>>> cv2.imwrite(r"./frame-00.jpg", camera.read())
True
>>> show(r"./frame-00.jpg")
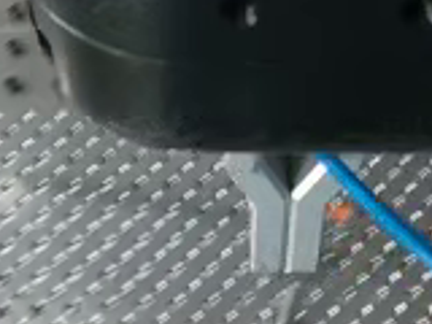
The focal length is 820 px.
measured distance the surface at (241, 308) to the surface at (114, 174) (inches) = 4.7
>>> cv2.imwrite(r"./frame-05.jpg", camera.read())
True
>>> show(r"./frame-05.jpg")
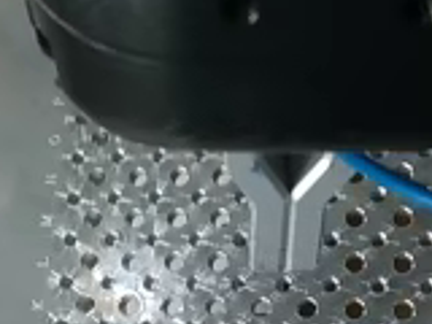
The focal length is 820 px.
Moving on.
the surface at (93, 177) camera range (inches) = 15.2
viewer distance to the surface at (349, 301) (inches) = 13.5
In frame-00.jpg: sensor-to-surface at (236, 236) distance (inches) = 19.5
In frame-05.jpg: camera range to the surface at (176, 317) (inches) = 14.1
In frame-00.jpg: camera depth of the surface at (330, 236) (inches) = 19.6
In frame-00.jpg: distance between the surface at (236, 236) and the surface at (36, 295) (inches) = 4.8
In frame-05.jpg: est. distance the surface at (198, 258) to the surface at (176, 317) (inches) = 1.1
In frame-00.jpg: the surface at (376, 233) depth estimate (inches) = 19.6
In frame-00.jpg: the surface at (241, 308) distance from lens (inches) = 18.6
